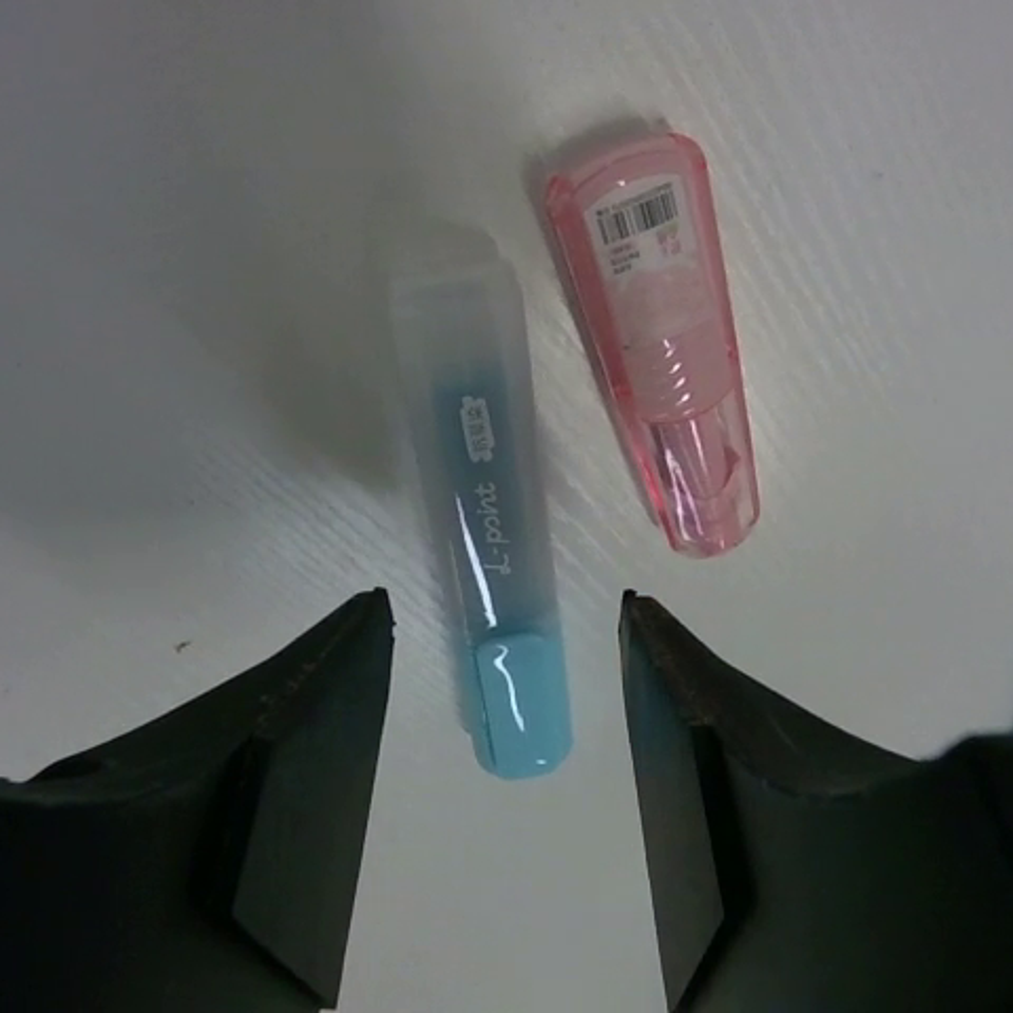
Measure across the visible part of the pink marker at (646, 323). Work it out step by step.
Physical size: about 8.3 cm
Edge pixels: (615, 138), (685, 554)
Apparent size = sqrt((685 - 615)^2 + (554 - 138)^2) = 422 px
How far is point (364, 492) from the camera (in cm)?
16.4
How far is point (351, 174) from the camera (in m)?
0.136
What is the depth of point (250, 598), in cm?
17.1
